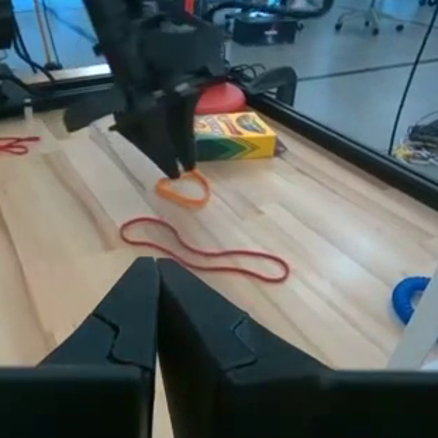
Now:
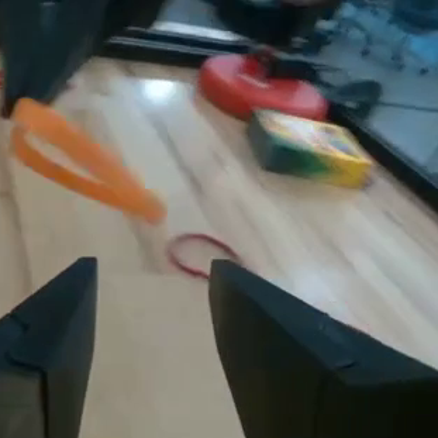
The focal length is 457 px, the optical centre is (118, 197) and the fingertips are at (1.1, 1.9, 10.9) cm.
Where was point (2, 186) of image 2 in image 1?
out of view
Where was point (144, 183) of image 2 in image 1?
[98, 193]
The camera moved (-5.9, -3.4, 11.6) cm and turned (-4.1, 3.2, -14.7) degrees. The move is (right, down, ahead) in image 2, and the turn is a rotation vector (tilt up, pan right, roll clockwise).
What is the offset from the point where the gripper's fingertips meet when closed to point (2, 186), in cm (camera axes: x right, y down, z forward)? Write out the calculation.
In image 1: out of view, so can't triangulate
Estimated depth ≈ 30.4 cm
Right of the camera = (x - centre x) · depth / focal length = (2 - 118) · 30.4 / 457 = -7.7 cm
Down from the camera = (y - centre y) · depth / focal length = (186 - 197) · 30.4 / 457 = -0.7 cm
Offset = (right, down, depth) - fingertips = (-7.7, -0.7, 30.4) - (1.1, 1.9, 10.9) = (-8.8, -2.6, 19.5) cm
Between the fingers? no
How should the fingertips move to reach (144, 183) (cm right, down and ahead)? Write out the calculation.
In image 1: (98, 193)
Lens distortion: small
Corrected for the turn = (98, 193) rotated by (4.1, -3.2, 14.7) degrees = (78, 152)
Parallax in x = 78 - 144 = -66 px
Pixels from centre = 78 - 118 = -40 px
Depth = (focal length · move right - pixels from centre · move ahead) / parallax = (457 · (-5.9) - (-40) · 11.6) / (-66) = (-2696.3 - (-464)) / (-66) = -2232.3 / (-66) = 33.8 cm
Right of the camera = (x - centre x) · depth / focal length = (144 - 118) · 33.8 / 457 = 1.9 cm
Down from the camera = (y - centre y) · depth / focal length = (183 - 197) · 33.8 / 457 = -1.0 cm
Offset = (right, down, depth) - fingertips = (1.9, -1.0, 33.8) - (1.1, 1.9, 10.9) = (0.8, -2.9, 22.9) cm
Between the fingers? no
